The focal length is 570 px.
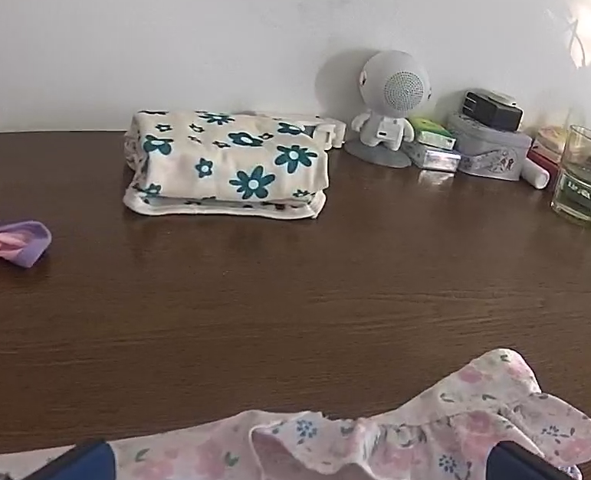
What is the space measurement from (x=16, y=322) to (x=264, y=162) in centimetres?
24.0

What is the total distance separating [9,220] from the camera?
15.84 inches

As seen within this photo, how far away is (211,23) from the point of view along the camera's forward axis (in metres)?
0.606

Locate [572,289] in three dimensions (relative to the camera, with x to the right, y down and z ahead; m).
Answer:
(0.256, 0.041, 0.481)

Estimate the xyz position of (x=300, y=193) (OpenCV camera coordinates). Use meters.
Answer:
(0.004, -0.039, 0.479)

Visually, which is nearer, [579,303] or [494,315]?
[494,315]

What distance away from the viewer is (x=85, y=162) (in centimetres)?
51.9

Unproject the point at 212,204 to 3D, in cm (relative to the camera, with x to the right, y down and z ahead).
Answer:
(-6.8, -3.0, 46.9)

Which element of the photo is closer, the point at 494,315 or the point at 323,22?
the point at 494,315

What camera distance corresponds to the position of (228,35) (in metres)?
0.619

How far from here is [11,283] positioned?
0.334m

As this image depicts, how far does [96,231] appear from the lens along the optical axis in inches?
16.15

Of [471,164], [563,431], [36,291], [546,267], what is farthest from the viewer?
[471,164]

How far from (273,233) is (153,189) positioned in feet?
0.333

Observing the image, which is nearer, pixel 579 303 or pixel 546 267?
pixel 579 303

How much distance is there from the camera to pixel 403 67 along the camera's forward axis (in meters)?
0.632

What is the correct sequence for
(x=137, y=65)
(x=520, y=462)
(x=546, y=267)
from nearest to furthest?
(x=520, y=462)
(x=546, y=267)
(x=137, y=65)

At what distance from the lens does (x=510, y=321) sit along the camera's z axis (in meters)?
0.408

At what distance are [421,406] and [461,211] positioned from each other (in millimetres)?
341

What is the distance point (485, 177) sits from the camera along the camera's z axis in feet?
2.357

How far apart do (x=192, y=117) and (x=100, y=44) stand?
0.178 m

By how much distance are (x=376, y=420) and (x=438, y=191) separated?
0.403 m

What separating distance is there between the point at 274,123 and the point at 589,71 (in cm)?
56.2
